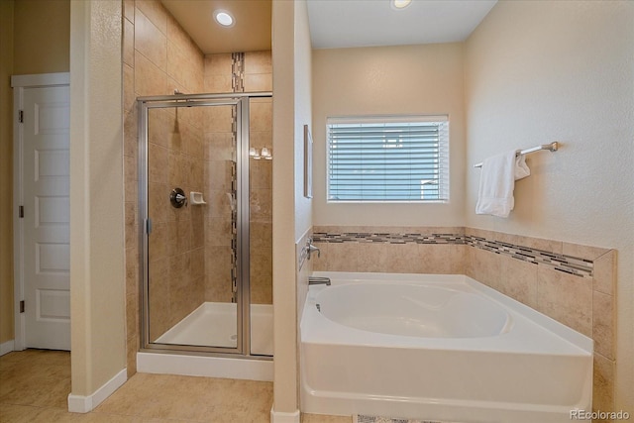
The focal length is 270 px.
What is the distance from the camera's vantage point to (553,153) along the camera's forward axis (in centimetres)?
150

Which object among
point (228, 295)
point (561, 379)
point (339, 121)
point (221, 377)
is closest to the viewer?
point (561, 379)

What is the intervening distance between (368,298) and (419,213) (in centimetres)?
90

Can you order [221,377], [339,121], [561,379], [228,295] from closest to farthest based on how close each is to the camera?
[561,379], [221,377], [228,295], [339,121]

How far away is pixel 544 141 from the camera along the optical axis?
157cm

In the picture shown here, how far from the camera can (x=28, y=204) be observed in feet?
6.73

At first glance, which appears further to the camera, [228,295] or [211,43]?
[211,43]

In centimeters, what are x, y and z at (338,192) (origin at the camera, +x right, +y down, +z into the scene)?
(20, -18, 254)

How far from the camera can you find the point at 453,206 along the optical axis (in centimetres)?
241

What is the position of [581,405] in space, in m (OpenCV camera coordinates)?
(1.27, 0.94, 1.29)

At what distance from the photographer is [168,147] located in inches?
82.3

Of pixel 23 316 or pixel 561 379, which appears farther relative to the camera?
pixel 23 316

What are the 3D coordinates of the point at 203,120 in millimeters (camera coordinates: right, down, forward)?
(-901, -724, 2119)

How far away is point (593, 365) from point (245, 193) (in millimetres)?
2129

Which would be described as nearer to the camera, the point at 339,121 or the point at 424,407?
the point at 424,407

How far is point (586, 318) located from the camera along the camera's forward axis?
4.33 feet

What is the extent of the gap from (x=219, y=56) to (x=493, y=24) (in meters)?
2.42

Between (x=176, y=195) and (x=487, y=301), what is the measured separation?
99.0 inches

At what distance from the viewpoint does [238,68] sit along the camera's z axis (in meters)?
2.68

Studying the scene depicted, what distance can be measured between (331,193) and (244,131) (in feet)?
3.28

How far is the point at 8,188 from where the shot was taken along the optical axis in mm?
2023

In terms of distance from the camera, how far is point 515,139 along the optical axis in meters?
1.80

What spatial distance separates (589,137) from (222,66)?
9.51 ft
